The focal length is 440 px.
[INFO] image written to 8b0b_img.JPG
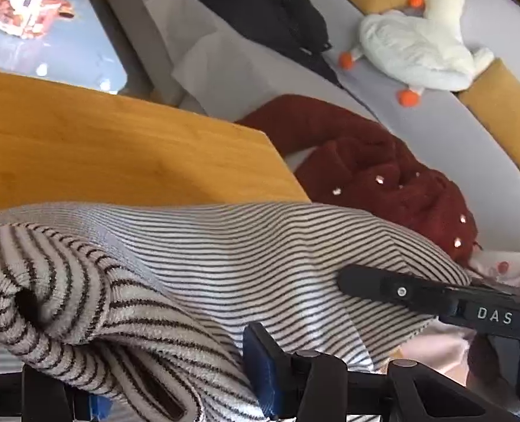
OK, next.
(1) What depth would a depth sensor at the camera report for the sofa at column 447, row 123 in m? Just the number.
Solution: 1.45
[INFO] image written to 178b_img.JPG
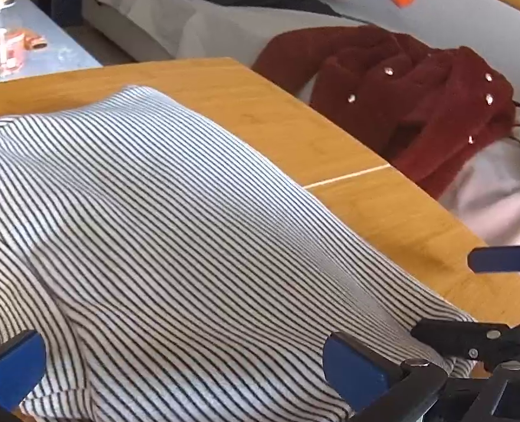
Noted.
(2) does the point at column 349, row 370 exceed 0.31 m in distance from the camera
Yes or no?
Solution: no
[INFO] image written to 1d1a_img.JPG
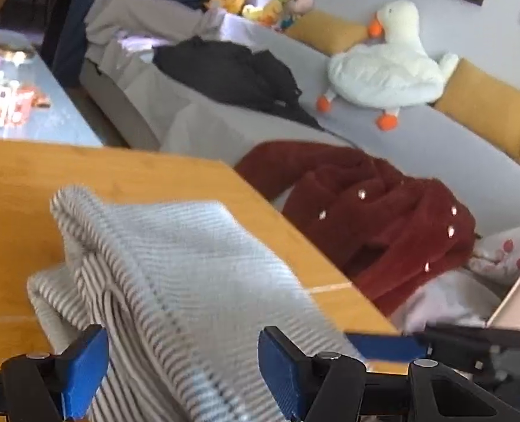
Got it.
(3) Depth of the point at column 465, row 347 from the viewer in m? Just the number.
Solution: 0.24
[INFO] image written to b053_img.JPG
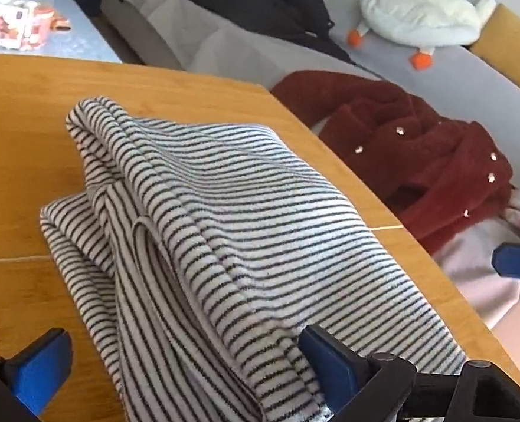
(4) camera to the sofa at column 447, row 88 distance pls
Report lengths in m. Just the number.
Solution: 1.40
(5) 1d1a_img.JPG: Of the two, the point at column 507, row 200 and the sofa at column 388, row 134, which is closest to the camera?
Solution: point at column 507, row 200
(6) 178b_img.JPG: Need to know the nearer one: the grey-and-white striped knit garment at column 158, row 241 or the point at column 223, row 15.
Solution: grey-and-white striped knit garment at column 158, row 241
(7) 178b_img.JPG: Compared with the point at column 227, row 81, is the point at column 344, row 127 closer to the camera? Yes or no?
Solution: no
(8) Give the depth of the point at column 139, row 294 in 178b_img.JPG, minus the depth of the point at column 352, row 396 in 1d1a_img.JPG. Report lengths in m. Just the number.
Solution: 0.10
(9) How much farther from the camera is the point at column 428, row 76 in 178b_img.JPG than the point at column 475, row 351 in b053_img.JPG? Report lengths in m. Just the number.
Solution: 0.46
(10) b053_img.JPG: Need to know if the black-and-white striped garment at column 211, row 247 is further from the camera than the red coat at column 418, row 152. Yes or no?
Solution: no
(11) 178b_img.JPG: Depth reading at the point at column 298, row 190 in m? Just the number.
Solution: 0.28
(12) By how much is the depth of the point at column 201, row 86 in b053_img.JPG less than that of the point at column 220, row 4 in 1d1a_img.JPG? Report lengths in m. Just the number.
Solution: 2.06
